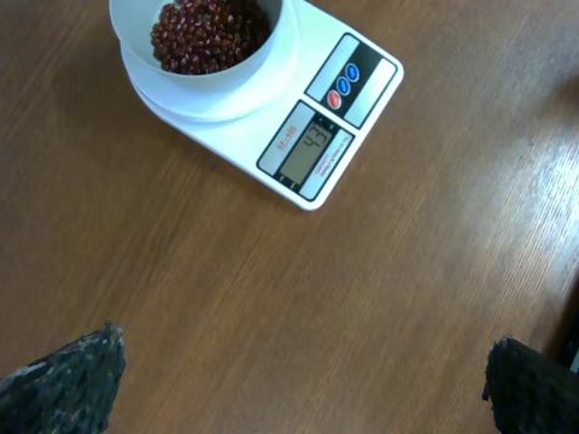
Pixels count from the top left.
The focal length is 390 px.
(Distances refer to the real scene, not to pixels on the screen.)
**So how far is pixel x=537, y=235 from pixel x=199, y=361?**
30.0 cm

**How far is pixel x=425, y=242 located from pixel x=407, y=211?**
3.0 cm

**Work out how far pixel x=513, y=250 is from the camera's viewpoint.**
31.9 cm

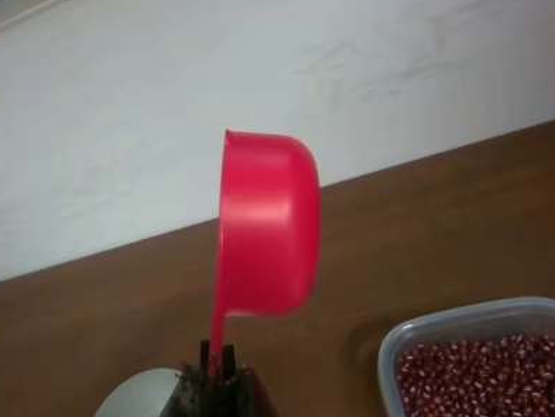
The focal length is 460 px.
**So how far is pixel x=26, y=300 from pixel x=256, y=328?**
43.2 cm

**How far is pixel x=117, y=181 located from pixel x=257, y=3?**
32.3 cm

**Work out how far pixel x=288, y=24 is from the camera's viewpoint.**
55.4 cm

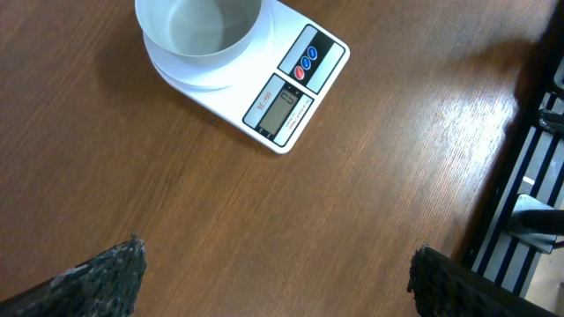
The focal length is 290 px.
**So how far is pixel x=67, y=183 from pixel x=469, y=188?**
46.3 cm

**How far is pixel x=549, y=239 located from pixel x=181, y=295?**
39.3 cm

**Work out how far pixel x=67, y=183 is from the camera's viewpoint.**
32.3 cm

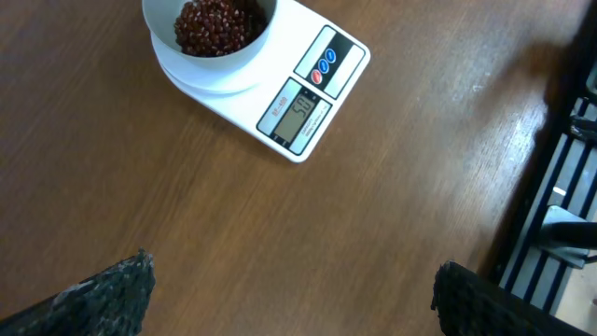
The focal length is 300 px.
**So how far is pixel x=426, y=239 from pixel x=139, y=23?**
41.0 cm

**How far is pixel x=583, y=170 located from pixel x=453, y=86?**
16.0 cm

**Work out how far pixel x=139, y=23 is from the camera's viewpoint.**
35.6 cm

